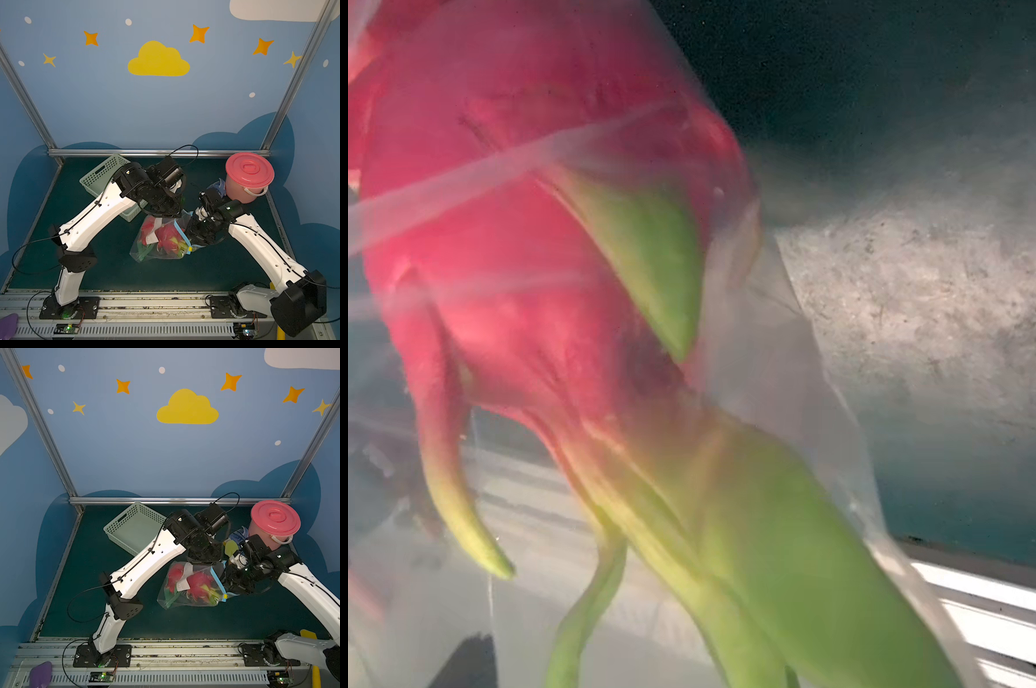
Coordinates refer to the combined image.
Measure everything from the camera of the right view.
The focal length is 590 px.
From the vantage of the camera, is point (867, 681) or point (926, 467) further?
point (926, 467)

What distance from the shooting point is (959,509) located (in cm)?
26.1

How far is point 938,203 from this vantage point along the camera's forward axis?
0.696 feet

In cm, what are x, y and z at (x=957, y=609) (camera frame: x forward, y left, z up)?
(28.0, -11.8, -11.2)

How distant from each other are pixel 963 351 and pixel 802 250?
0.069 m

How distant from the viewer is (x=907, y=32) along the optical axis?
0.194 m

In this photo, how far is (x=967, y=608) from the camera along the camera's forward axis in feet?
0.910

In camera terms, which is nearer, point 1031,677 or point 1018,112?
point 1018,112

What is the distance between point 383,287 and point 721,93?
16.3 centimetres

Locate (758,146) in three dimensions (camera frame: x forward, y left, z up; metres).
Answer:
(0.231, -0.024, 0.071)

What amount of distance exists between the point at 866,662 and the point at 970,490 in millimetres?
190

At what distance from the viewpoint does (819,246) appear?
237mm

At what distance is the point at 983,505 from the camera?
25.5 centimetres

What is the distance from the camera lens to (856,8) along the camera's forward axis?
0.647ft

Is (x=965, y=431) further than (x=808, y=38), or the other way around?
(x=965, y=431)

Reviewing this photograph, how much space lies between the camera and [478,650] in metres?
0.086

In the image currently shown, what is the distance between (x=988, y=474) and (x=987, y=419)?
0.078 feet

